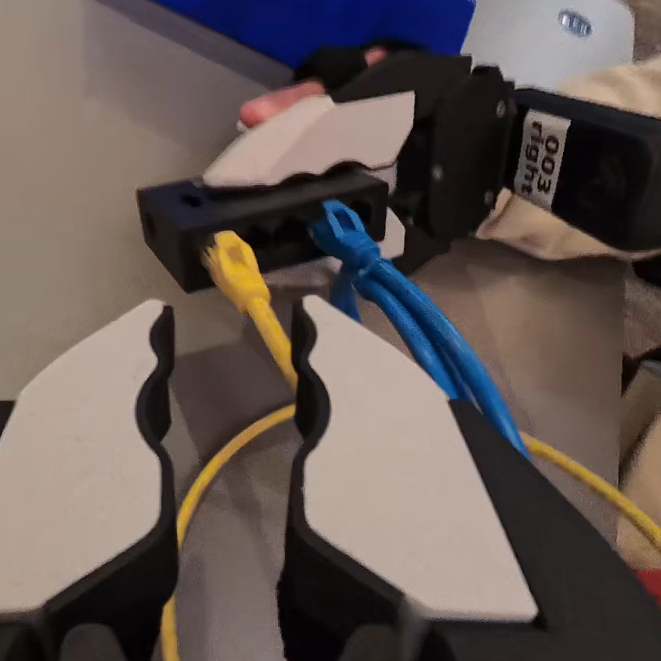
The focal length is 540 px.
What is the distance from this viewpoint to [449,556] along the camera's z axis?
0.071 m

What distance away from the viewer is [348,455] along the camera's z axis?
8.3 centimetres

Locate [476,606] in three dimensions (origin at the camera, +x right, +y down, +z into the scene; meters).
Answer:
(0.016, 0.032, 0.065)

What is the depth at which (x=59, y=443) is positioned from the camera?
7.8cm

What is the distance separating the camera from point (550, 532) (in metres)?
0.076

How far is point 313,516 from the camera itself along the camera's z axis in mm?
73

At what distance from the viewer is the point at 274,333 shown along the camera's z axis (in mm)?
162

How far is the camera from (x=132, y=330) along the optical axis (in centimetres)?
10.6

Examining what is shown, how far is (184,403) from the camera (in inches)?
10.94

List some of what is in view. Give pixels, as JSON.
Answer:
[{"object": "yellow cord", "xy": [239, 265]}]

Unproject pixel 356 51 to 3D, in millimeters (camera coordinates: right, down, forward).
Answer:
(8, -111, 226)
